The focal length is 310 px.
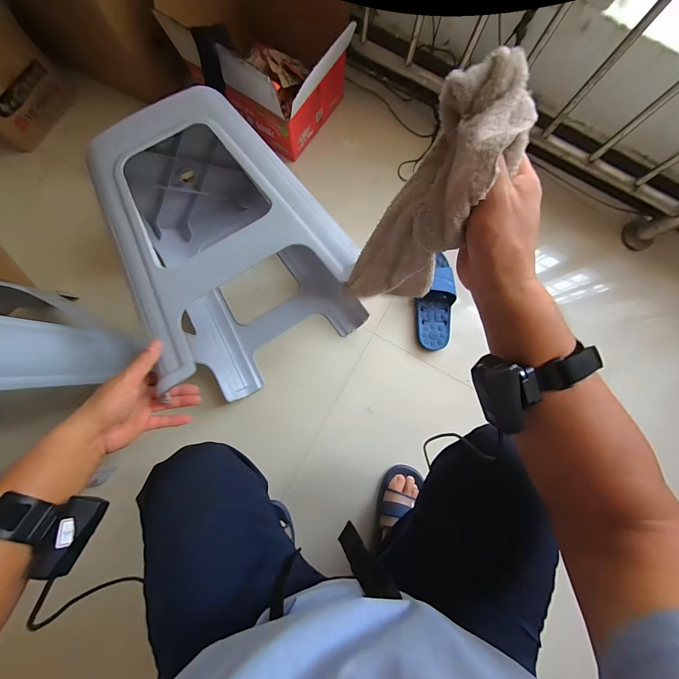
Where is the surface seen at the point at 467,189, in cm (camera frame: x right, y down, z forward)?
(10.0, -11.6, 23.7)

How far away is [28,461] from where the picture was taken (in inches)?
12.38

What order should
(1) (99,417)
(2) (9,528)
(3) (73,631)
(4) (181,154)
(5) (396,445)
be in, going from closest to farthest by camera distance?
(2) (9,528), (1) (99,417), (3) (73,631), (4) (181,154), (5) (396,445)

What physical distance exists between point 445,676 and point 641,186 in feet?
3.487

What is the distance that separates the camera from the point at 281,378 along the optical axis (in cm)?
80.0

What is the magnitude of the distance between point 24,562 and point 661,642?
1.643ft

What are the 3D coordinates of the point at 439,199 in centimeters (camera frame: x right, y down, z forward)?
(8.6, -12.0, 26.2)

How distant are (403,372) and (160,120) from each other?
719 mm

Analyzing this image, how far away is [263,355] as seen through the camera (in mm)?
793

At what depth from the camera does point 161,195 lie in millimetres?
698

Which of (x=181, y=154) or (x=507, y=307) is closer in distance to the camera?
(x=507, y=307)

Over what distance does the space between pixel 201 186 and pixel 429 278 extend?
2.043ft

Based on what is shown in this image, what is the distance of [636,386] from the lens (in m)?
1.239

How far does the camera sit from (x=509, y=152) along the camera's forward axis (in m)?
0.252

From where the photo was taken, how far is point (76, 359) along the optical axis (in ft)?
1.653

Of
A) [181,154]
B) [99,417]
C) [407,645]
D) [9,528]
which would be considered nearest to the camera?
[407,645]

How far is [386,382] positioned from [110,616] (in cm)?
69.5

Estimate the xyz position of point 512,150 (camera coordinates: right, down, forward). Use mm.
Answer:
(143, -156, 252)

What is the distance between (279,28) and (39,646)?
60.51 inches

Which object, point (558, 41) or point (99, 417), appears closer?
point (99, 417)

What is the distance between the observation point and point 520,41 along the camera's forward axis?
2.277 ft

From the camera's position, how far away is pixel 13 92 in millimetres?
780

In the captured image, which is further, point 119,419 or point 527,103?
point 119,419
